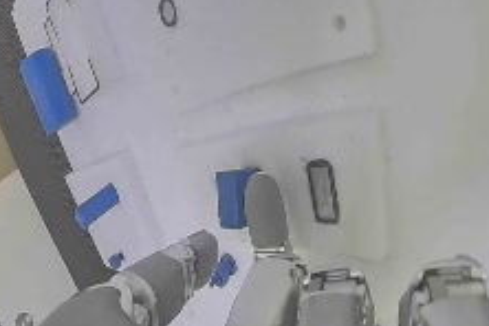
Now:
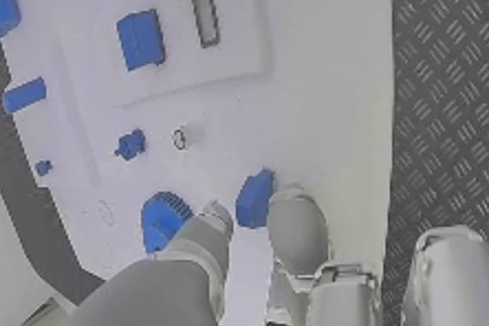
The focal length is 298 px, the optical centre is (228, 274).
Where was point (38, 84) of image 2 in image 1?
[109, 192]
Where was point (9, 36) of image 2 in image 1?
[67, 129]
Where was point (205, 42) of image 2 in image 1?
[321, 219]
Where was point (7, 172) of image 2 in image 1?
[66, 239]
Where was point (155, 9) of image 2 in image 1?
[260, 170]
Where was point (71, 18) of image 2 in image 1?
[146, 137]
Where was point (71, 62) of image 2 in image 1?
[148, 179]
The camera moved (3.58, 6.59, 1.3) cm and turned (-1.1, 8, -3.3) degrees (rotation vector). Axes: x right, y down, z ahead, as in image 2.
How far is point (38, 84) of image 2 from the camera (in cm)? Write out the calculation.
Match in image 1: (109, 192)
Lens distortion: too large to triangulate
Depth ≈ 20.5 cm
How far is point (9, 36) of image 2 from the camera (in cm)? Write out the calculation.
Match in image 1: (67, 129)
Lens distortion: too large to triangulate
Depth ≈ 23.2 cm
